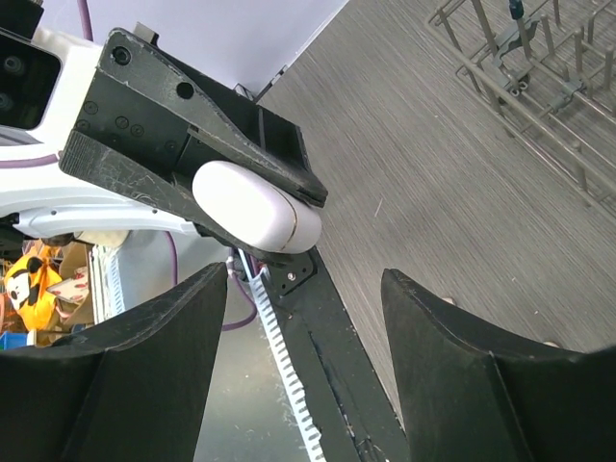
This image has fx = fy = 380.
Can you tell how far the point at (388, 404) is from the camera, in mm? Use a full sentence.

The distance from the camera to the point at (388, 404) is 396 millimetres.

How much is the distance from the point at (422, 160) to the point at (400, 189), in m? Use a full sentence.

The distance of the point at (422, 160) from the point at (400, 189) is about 0.041 metres.

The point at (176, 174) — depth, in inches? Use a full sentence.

The camera sees the point at (176, 174) at a depth of 7.3 inches.

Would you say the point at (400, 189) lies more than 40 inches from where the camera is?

No.

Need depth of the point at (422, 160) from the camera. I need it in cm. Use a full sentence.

In camera coordinates, the point at (422, 160) has a depth of 43.5 centimetres.

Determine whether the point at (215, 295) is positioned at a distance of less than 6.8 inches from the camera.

Yes.

